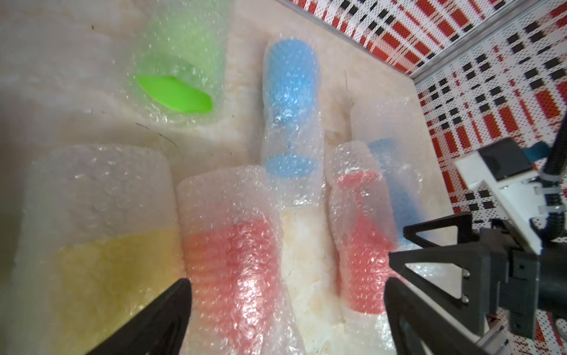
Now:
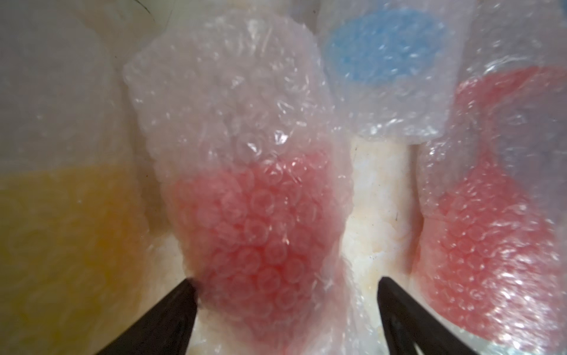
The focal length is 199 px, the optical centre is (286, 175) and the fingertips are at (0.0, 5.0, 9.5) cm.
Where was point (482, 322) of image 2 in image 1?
[372, 304]
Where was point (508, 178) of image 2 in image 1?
[365, 221]
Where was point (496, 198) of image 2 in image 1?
[363, 232]
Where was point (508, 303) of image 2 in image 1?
[379, 287]
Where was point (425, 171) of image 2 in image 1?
[333, 223]
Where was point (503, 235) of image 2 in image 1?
[370, 251]
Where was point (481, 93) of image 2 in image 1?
[347, 182]
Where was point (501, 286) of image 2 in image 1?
[374, 278]
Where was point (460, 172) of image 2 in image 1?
[348, 221]
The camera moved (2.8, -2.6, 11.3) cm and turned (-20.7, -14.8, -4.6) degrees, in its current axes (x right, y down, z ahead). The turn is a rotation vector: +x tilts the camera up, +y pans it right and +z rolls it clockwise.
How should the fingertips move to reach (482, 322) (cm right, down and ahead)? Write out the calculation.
Match in image 1: (372, 304)
Lens distortion: small
Without the rotation = (372, 304) rotated by (20.7, 14.8, 4.6) degrees = (413, 236)
Parallax in y = 236 − 322 = -86 px
Pixels from centre = 236 − 175 = 61 px
Depth = (focal length × move down − pixels from centre × move ahead) / parallax = (199 × (-2.6) − 61 × 11.3) / (-86) = (-517.4 − 689.3) / (-86) = -1206.7 / (-86) = 14.0 cm
Right of the camera ≈ 13.9 cm
Down from the camera ≈ 9.7 cm
From the fingertips = (right, down, depth) − fingertips = (13.9, 9.7, 14.0) − (0.0, 5.0, 9.5) = (13.9, 4.7, 4.5) cm
Would the fingertips close on that exact spot? no
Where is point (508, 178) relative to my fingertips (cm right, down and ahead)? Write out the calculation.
Match in image 1: (365, 221)
Lens distortion: small
Without the rotation = (365, 221) rotated by (20.7, 14.8, 4.6) degrees = (429, 158)
Parallax in x = 429 − 508 = -79 px
Pixels from centre = 429 − 286 = 143 px
Depth = (focal length × move right − pixels from centre × move ahead) / parallax = (199 × 2.8 − 143 × 11.3) / (-79) = (557.2 − 1615.9) / (-79) = -1058.7 / (-79) = 13.4 cm
Right of the camera = (x − centre x) × depth / focal length = (508 − 286) × 13.4 / 199 = 14.9 cm
Down from the camera = (y − centre y) × depth / focal length = (178 − 175) × 13.4 / 199 = 0.2 cm
From the fingertips = (right, down, depth) − fingertips = (14.9, 0.2, 13.4) − (0.0, 5.0, 9.5) = (14.9, -4.8, 3.9) cm
Would the fingertips close on that exact spot? no
